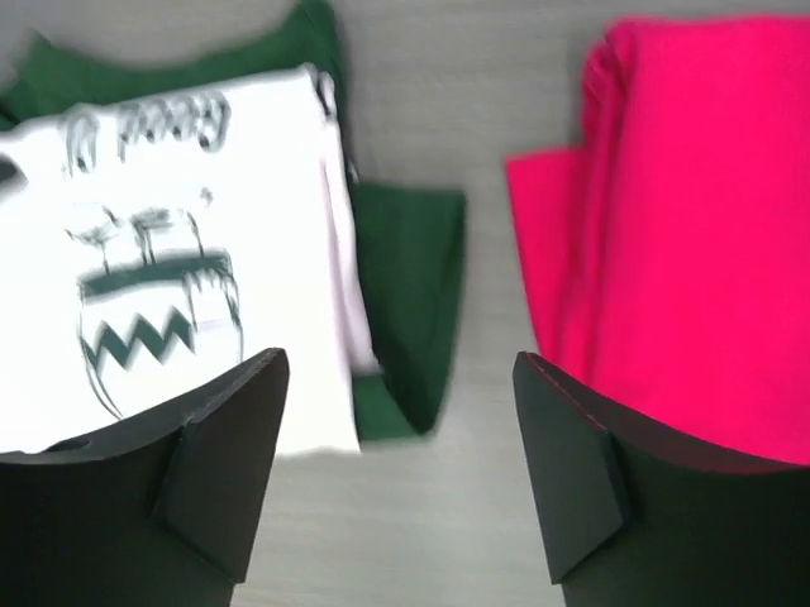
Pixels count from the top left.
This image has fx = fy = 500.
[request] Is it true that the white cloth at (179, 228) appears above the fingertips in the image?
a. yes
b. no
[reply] a
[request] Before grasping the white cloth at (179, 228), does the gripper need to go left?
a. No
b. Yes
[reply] b
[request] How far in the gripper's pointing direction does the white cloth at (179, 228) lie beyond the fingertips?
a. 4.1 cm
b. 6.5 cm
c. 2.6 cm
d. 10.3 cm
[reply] d
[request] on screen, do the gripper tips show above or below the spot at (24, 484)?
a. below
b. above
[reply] b
